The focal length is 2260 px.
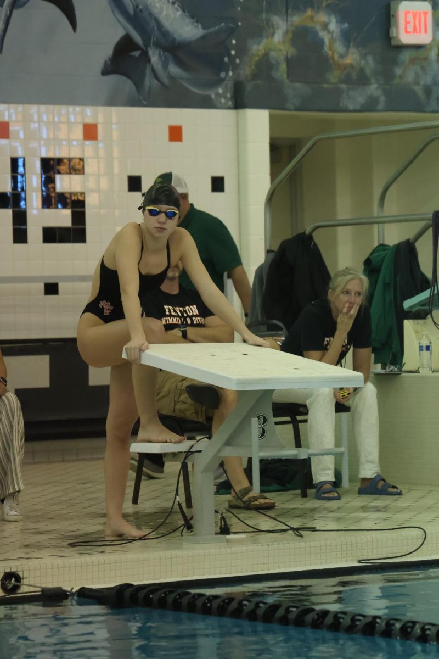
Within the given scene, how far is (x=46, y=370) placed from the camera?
55.2 ft

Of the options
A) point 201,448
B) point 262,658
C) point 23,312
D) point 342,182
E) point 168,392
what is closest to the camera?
point 262,658

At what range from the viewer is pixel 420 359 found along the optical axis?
526 inches

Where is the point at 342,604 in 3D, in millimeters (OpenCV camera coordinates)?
(440, 983, 8070)

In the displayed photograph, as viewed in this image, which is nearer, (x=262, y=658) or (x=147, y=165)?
(x=262, y=658)

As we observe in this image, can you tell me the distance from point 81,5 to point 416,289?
429cm

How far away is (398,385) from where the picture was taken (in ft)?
43.4

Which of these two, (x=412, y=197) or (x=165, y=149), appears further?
(x=412, y=197)

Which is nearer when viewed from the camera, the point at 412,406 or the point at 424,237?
the point at 412,406

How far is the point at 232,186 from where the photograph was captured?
1825cm

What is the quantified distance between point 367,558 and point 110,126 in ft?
27.6

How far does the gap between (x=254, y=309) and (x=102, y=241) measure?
2487 millimetres

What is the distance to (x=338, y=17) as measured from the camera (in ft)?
61.0

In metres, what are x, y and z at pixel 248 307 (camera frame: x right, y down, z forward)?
(0.19, -0.14, 14.25)

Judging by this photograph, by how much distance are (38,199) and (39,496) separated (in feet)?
15.2

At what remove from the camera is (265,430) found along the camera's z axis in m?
9.35

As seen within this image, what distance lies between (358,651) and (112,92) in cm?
1079

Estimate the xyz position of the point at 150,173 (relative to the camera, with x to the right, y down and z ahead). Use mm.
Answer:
(-539, -1223, 17687)

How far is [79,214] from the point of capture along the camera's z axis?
1728 centimetres

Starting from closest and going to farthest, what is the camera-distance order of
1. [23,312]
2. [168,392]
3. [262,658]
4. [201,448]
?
[262,658], [201,448], [168,392], [23,312]

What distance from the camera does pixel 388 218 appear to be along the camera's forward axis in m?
14.0

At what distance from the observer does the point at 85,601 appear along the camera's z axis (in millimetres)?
8453

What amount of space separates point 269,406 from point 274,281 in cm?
551
